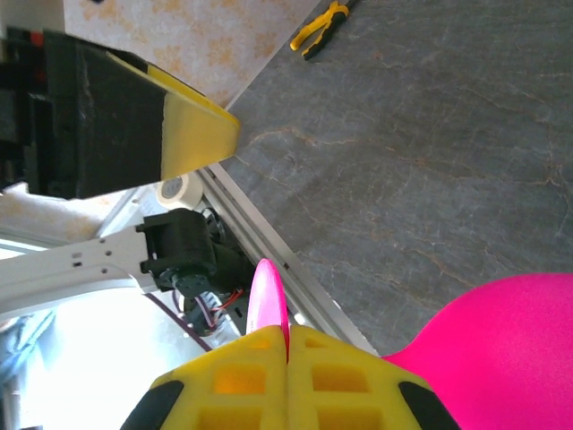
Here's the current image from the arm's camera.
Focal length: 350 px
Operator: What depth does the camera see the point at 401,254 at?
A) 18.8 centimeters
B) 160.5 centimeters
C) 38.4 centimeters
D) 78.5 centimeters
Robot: C)
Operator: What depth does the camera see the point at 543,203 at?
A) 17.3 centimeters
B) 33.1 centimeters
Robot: B)
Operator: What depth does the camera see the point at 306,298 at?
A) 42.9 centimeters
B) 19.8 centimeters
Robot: A)
